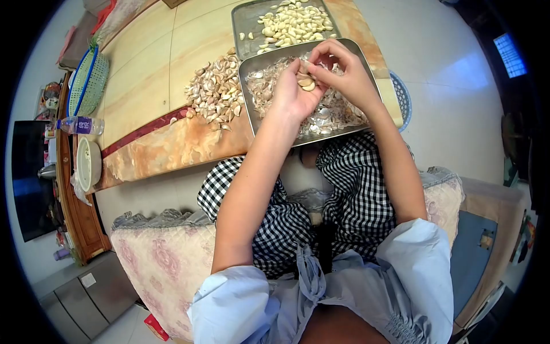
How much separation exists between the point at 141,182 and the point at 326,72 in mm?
1190

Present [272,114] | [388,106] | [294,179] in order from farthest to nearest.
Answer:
[294,179], [388,106], [272,114]

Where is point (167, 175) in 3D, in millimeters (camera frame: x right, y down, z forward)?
(-640, 34, 920)

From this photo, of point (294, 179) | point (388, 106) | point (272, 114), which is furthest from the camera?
point (294, 179)

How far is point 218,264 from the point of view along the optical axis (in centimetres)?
22.7

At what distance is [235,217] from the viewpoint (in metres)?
0.24

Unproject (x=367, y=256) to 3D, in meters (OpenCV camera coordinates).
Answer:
(0.216, 0.200, 0.332)

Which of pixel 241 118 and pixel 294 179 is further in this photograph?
pixel 294 179

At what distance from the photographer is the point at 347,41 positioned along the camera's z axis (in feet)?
0.88

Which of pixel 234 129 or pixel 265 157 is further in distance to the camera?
pixel 234 129

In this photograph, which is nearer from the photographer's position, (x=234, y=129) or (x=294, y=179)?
(x=234, y=129)

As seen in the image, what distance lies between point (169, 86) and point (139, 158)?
0.726 feet

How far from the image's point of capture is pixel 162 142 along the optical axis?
0.39 meters

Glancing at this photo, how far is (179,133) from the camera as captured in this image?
0.38m

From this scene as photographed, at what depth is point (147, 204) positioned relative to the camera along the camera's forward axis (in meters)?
0.94

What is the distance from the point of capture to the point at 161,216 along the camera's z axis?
2.185 ft

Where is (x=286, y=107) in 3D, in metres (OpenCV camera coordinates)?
(0.015, -0.080, 0.217)

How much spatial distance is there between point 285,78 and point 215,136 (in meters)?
0.21

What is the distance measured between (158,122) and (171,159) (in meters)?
0.11

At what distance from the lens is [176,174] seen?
911 mm

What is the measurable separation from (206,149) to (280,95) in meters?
0.22

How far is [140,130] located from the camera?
396 millimetres

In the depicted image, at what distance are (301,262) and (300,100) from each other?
26.4 cm
